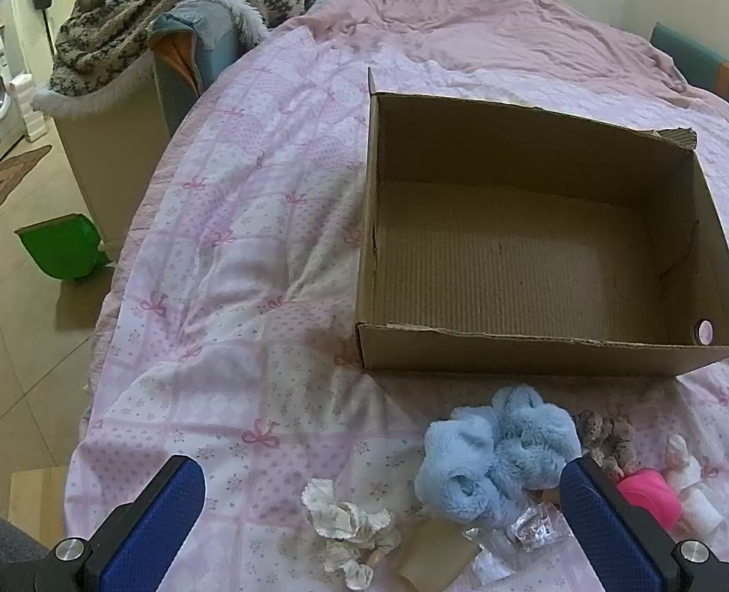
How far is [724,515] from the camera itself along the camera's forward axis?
7.38 inches

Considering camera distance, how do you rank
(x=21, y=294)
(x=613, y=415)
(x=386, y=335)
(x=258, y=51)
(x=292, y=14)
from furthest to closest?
1. (x=21, y=294)
2. (x=292, y=14)
3. (x=258, y=51)
4. (x=613, y=415)
5. (x=386, y=335)

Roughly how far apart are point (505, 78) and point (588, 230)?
64.1 centimetres

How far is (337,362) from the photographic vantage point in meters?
0.31

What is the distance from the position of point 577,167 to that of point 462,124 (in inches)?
4.59

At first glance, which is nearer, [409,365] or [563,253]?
[409,365]

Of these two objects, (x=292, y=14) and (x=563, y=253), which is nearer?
(x=563, y=253)

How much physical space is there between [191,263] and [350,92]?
41.4cm

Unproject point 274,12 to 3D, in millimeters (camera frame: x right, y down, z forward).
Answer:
(-177, -553, 689)

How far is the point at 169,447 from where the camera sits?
247 millimetres

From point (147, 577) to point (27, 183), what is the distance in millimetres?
2328

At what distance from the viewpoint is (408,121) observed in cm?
31.6

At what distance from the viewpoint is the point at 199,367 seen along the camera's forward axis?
0.29 metres

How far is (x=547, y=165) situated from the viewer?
343 mm

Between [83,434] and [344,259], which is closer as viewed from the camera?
[83,434]

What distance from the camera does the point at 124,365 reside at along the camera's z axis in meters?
0.31

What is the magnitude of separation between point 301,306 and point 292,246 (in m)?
0.07

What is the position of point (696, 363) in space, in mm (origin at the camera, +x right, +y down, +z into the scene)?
(253, 45, 252)

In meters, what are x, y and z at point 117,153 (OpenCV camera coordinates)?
(-0.514, -0.307, 0.752)

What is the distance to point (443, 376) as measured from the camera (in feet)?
0.98

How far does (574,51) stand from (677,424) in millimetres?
1252

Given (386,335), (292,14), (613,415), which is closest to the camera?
(386,335)

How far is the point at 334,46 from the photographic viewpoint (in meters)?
0.87
